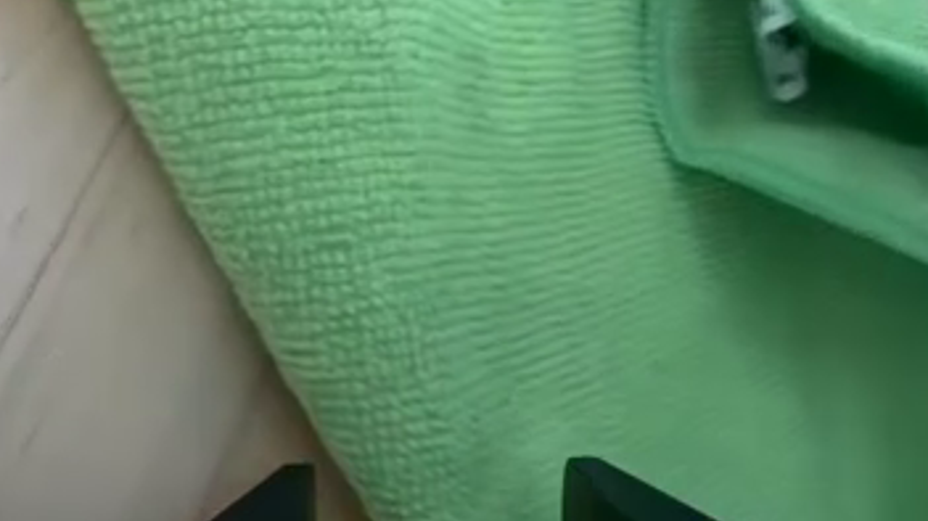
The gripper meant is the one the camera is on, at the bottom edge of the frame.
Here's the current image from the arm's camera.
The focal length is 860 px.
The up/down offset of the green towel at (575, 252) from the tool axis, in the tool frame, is 0.9in up.
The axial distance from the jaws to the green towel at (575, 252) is 1.5in.
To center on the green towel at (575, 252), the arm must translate right.
